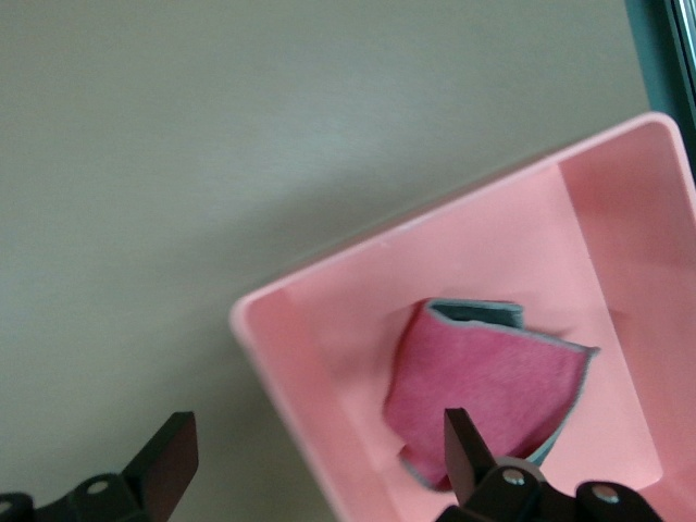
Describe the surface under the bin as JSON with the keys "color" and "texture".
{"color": "greyish green", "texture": "smooth"}

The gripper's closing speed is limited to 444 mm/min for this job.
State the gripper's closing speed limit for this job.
444 mm/min

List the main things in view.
Pink bin, folded cloth, black gripper fingers

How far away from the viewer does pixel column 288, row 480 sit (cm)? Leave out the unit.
34.7

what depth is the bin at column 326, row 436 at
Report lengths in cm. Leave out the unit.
27.0

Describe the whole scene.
A pink plastic bin sits at an angle on a smooth, greyish-green surface. Inside it is a folded cloth that is deep pink on one side, with teal showing at the folds and edges. Two black gripper fingers reach in from the bottom of the view.

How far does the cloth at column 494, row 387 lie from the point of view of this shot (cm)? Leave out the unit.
31.0

